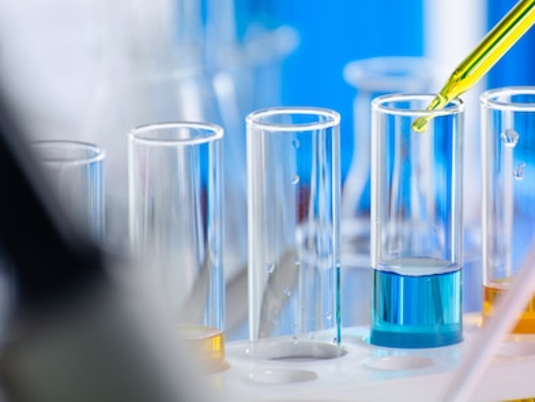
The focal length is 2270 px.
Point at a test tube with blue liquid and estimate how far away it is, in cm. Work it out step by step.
Position in the image: (415, 222)
Endpoints: (415, 94), (415, 345)
Size in the image = 345 - 94 = 251 px
Actual size ~ 5.3 cm
Distance = focal length * actual size / size in the image = 2270 * 5.3 / 251 = 47.9 cm
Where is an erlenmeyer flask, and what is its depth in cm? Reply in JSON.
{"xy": [158, 53], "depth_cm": 70.2}
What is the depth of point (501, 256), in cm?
48.8
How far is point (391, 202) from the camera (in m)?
0.484
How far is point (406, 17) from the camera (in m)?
0.851
